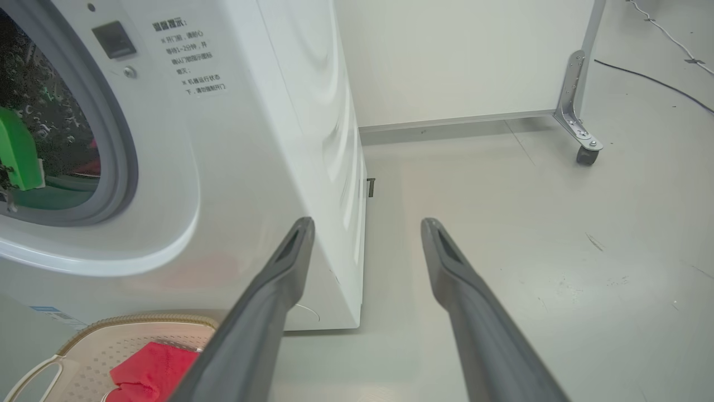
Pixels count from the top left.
1. The point at (194,35) and the point at (82,269): which is further from the camera?
1: the point at (194,35) 2: the point at (82,269)
2: the point at (82,269)
2. Need depth of the point at (326,170) from the camera.
1: 229mm 2: 349mm 3: 812mm 4: 533mm
2: 349mm
3. I'd like to know which is nearer the camera: the point at (237,66) or the point at (516,74).
1: the point at (516,74) 2: the point at (237,66)
2: the point at (237,66)
4. What's the camera's distance to the point at (558,112)?
1: 738mm 2: 1403mm
1: 738mm
5. Length of the straight line joining the point at (237,66) and the point at (82,269)?
1: 383mm 2: 232mm
1: 383mm
6. Say whether the point at (381,33) is located less than 1300mm from the camera that shot this.
1: No 2: Yes
2: Yes
7. Distance from the point at (194,35) to the point at (381,33)?
1: 595mm 2: 299mm 3: 150mm 4: 1182mm
1: 595mm
